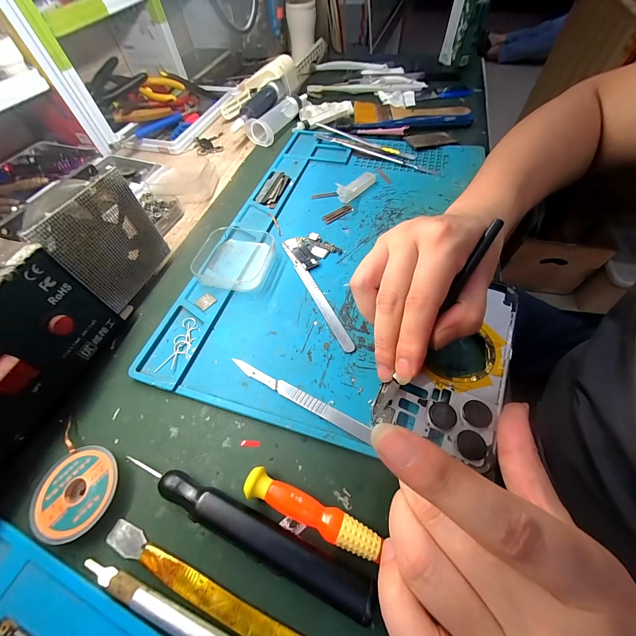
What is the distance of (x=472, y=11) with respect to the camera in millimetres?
418

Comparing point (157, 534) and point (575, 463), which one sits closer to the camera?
point (157, 534)

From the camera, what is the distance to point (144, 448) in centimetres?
17.6

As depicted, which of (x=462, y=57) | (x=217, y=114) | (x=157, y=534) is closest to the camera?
(x=157, y=534)

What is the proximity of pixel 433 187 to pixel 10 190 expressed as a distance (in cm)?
49.4

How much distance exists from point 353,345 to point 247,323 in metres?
0.087

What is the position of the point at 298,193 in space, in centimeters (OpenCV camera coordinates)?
(-2.2, -14.1, 31.0)

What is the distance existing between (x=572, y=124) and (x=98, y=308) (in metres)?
0.427

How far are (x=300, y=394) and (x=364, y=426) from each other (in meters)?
0.047

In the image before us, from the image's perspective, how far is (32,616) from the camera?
0.435ft

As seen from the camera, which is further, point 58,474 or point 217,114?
point 217,114

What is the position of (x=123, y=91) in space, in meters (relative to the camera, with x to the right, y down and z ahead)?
(-0.291, -0.339, 0.410)

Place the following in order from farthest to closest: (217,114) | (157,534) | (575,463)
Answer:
1. (217,114)
2. (575,463)
3. (157,534)

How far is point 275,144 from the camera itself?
374mm

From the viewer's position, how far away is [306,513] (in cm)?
14.6

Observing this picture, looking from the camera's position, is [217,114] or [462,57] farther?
[462,57]

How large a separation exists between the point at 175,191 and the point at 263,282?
0.532 feet

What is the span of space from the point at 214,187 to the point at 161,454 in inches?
11.74

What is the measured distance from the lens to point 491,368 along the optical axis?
18.2 centimetres

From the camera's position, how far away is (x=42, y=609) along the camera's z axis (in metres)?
0.134

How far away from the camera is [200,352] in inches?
8.21

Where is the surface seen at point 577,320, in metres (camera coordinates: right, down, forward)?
(0.443, 0.005, 0.469)

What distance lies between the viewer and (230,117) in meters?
0.424
